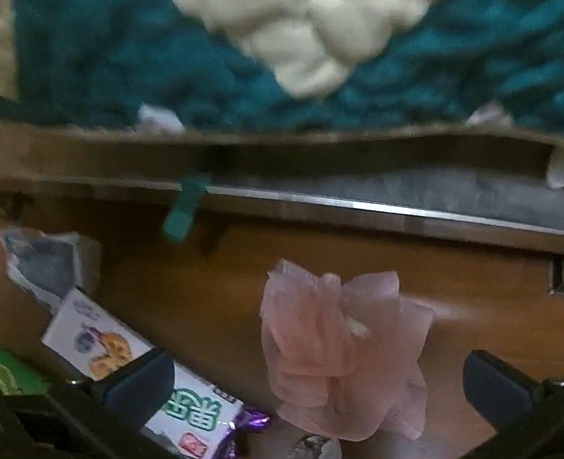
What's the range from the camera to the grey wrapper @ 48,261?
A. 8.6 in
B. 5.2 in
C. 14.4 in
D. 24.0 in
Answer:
C
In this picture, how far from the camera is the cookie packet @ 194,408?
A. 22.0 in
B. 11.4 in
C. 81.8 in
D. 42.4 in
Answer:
B
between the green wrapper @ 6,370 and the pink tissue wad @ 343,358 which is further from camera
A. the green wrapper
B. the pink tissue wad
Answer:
A
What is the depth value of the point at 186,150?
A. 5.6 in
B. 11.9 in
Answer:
B
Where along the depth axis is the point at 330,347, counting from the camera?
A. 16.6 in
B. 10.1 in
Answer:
B
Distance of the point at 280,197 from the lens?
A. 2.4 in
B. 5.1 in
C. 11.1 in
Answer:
C
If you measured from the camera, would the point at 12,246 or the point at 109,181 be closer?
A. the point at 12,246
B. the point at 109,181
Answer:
B
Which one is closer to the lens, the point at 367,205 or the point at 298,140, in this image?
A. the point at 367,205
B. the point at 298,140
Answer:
B
